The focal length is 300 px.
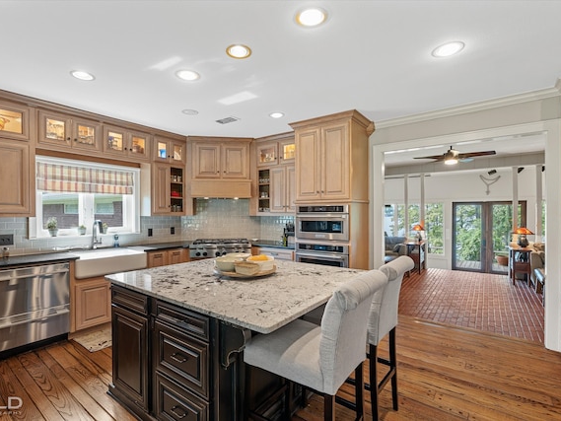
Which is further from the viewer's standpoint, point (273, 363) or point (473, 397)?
point (473, 397)

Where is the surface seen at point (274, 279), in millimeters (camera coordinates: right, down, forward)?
(-45, 492, 2158)

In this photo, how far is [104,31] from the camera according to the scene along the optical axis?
192 cm

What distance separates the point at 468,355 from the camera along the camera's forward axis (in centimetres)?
296

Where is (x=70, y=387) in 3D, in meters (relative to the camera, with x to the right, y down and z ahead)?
(-1.64, 1.39, 2.31)

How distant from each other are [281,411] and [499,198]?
813 cm

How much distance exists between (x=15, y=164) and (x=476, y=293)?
267 inches

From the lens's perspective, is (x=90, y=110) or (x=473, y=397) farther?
(x=90, y=110)

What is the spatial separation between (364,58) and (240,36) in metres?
0.96

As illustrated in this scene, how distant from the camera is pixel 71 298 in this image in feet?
10.2

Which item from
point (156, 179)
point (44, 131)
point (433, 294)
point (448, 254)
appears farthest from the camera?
point (448, 254)

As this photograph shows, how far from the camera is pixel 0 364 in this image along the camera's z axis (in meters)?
2.65

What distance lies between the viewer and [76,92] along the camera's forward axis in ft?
9.40

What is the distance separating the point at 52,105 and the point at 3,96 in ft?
1.33

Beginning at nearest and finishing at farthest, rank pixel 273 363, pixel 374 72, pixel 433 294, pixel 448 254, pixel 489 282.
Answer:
1. pixel 273 363
2. pixel 374 72
3. pixel 433 294
4. pixel 489 282
5. pixel 448 254

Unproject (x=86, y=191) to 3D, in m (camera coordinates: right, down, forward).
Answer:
(-2.50, -0.24, 3.81)

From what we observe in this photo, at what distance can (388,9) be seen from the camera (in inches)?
69.7

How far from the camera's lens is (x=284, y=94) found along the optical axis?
299 centimetres

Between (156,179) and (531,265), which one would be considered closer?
(156,179)

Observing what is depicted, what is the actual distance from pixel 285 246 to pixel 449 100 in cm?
263

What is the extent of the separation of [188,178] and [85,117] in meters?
1.57

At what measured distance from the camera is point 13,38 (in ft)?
6.50

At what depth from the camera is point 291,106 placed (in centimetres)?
334
